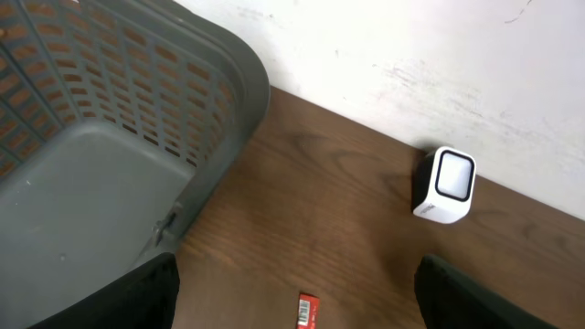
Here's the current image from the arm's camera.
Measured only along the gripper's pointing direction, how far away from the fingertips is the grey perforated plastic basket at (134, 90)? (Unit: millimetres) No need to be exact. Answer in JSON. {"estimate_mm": 313}
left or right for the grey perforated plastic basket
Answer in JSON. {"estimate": "left"}
